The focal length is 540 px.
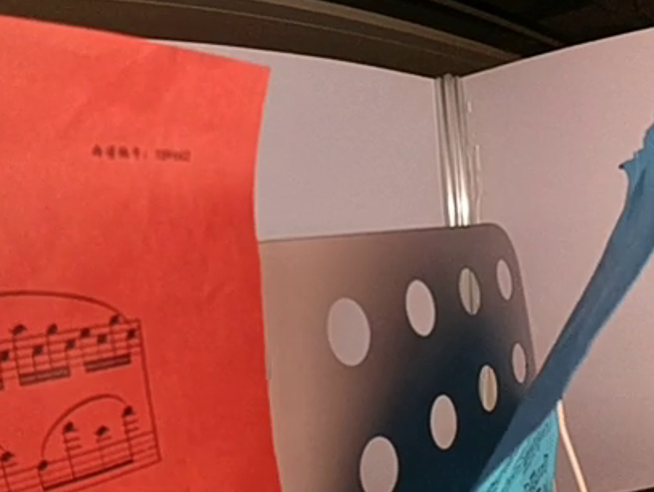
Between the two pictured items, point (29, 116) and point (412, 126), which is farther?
point (412, 126)

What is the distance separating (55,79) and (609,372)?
0.720 metres

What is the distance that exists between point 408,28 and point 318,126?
2.828m

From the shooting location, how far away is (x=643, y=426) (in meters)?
0.592

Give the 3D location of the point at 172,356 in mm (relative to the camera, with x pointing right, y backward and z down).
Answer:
(-29, -96, 20)

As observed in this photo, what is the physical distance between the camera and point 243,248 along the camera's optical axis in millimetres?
111

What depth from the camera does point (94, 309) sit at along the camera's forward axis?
85mm

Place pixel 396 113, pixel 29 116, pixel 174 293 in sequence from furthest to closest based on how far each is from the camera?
pixel 396 113, pixel 174 293, pixel 29 116

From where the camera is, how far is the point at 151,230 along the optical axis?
95 mm

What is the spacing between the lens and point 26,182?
0.251 feet

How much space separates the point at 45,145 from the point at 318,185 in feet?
2.018

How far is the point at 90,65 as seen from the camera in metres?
0.084

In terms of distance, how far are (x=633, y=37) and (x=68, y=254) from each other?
68.9 centimetres

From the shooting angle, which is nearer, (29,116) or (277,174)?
(29,116)

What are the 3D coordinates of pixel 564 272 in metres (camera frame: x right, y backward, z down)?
(0.322, -0.685, 0.035)

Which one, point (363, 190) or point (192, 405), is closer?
point (192, 405)

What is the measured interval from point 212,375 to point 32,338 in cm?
3.8

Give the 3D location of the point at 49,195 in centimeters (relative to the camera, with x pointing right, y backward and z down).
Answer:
(-4.5, -7.9, -0.8)

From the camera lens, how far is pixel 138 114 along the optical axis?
0.093 metres

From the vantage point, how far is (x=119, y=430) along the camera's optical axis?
3.34 inches

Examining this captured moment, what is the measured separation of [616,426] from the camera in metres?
0.625

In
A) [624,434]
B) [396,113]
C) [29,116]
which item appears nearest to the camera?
[29,116]

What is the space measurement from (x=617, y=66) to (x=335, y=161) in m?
0.388
